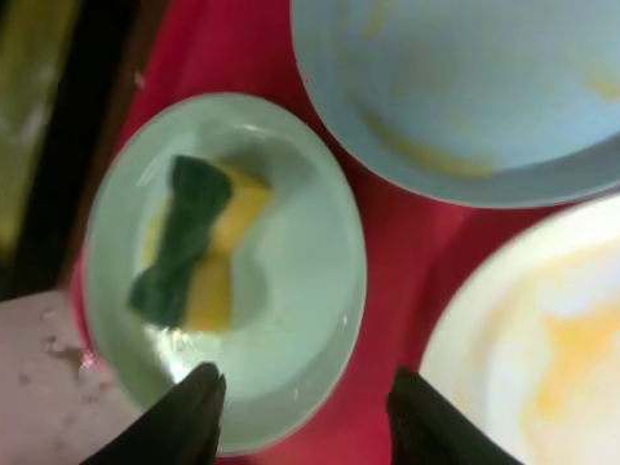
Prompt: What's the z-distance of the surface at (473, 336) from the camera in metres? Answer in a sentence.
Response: Judging by eye, the surface at (473, 336) is 0.174 m from the camera.

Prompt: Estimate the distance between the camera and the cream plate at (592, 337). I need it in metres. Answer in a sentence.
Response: The cream plate at (592, 337) appears at a camera distance of 0.163 m.

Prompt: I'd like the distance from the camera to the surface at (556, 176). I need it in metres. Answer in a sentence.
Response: The estimated depth of the surface at (556, 176) from the camera is 0.165 m.

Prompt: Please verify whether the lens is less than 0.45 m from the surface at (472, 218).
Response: yes

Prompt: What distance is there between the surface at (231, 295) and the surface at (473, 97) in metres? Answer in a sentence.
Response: The Euclidean distance from the surface at (231, 295) to the surface at (473, 97) measures 0.161 m.

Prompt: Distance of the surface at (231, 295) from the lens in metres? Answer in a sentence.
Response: The distance from the camera to the surface at (231, 295) comes out to 0.241 m.

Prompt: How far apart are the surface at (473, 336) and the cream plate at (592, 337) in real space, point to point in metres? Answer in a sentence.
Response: The straight-line distance between the surface at (473, 336) and the cream plate at (592, 337) is 0.043 m.

